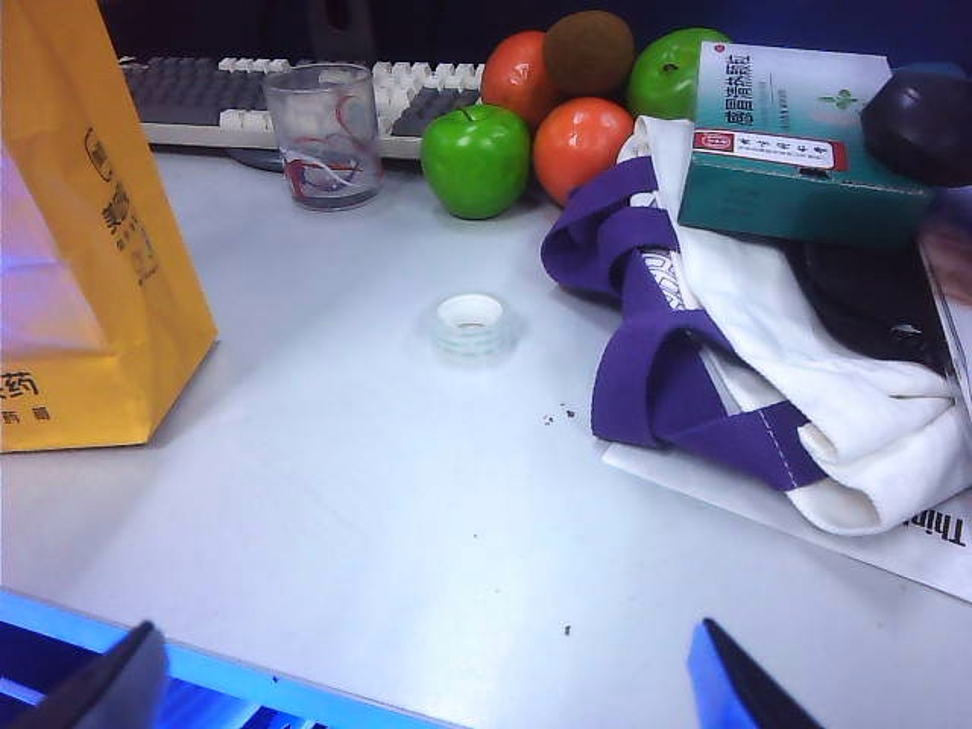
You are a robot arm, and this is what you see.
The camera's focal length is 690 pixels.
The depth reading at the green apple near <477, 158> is 47 cm.
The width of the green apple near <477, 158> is 8 cm.
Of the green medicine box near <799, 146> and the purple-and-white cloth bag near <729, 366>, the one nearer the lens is the purple-and-white cloth bag.
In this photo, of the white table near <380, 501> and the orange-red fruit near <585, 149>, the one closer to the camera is the white table.
